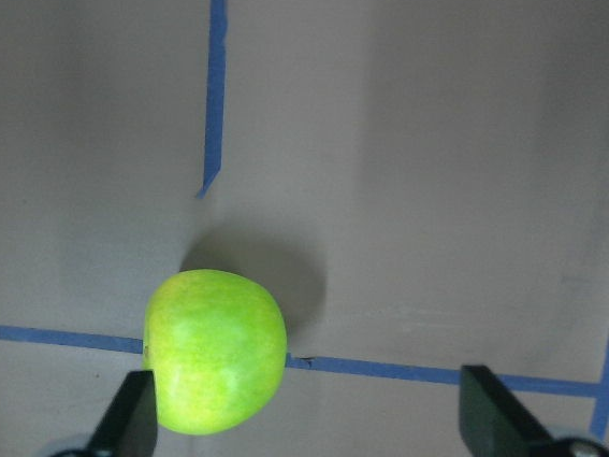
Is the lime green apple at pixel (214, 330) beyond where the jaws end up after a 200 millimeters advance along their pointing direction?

nope

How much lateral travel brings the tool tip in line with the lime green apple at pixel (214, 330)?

Looks like 37 millimeters left.

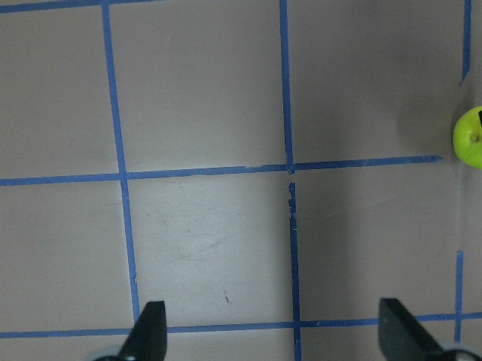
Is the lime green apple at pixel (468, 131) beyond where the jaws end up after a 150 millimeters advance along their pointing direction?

yep

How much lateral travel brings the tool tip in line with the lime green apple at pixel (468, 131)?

Looks like 272 millimeters right.

